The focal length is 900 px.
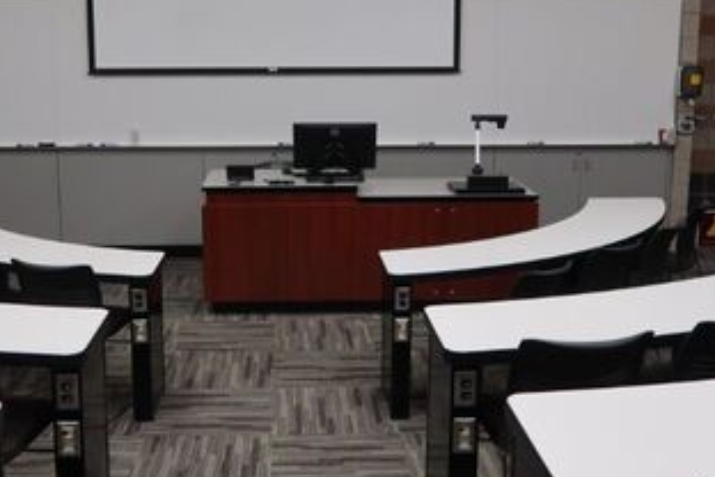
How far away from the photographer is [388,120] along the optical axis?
7.08 m

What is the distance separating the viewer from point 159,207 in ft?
22.7

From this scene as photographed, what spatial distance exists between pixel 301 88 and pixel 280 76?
0.60 ft

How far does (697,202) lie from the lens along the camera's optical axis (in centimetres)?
784

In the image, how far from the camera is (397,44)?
274 inches

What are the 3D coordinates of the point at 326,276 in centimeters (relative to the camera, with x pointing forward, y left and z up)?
(561, 20, -23)

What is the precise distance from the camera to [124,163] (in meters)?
6.86

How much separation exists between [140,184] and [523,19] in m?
3.23

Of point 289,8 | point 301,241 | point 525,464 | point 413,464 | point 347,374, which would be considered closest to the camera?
point 525,464

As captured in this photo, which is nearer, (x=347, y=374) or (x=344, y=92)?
(x=347, y=374)

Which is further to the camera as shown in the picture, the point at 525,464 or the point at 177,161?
the point at 177,161

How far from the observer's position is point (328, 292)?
5.63 metres

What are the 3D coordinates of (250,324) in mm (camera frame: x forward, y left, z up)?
(5422, 644, -514)

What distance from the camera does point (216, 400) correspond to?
4.30m

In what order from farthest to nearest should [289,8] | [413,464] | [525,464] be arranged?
[289,8]
[413,464]
[525,464]

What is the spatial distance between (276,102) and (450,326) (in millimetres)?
4376

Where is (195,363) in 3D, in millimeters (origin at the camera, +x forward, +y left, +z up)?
(4772, 859, -660)

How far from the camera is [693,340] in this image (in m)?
2.86

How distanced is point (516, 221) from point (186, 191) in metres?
2.67

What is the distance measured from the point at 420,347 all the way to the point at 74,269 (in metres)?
2.01

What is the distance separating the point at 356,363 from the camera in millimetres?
4813

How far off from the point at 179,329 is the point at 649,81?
4208 millimetres

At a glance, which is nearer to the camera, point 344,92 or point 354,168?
point 354,168
